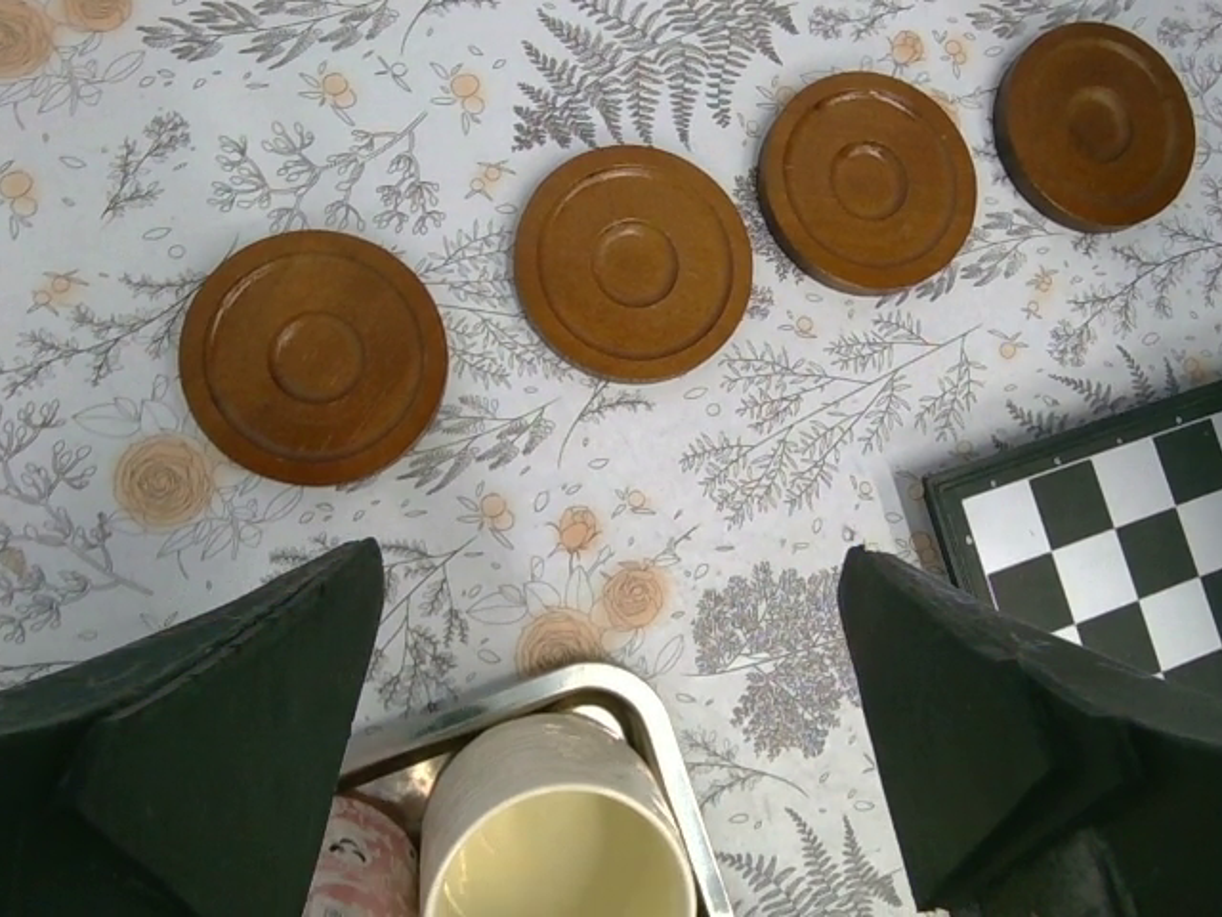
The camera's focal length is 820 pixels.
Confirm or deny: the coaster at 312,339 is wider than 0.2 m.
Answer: Nope
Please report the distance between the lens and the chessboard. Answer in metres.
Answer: About 0.39 m
